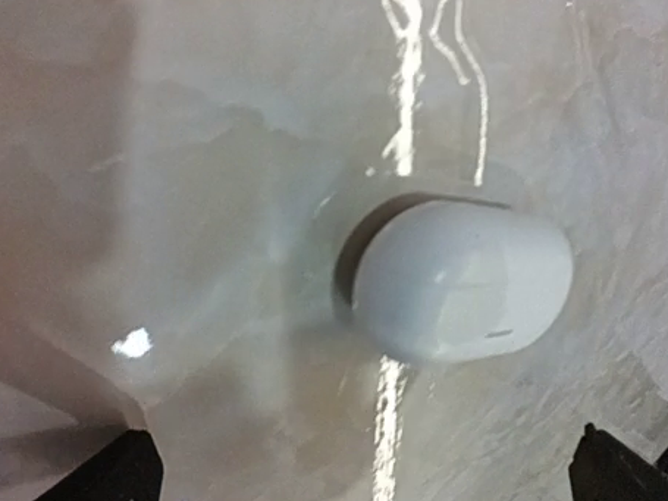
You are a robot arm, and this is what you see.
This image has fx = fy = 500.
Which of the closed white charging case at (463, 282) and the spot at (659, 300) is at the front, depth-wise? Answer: The closed white charging case at (463, 282).
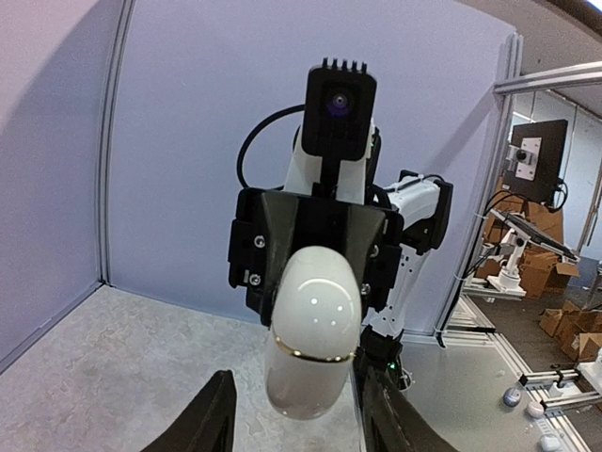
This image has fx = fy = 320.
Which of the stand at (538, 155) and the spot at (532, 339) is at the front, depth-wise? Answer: The stand at (538, 155).
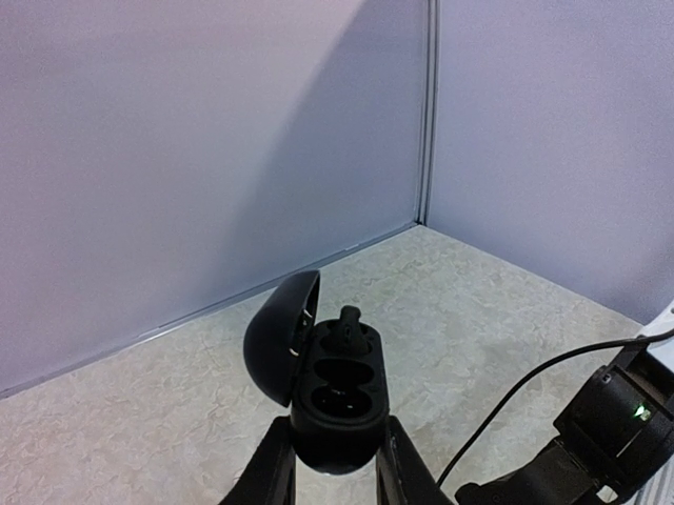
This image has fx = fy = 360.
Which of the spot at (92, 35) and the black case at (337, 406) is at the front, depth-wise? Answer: The black case at (337, 406).
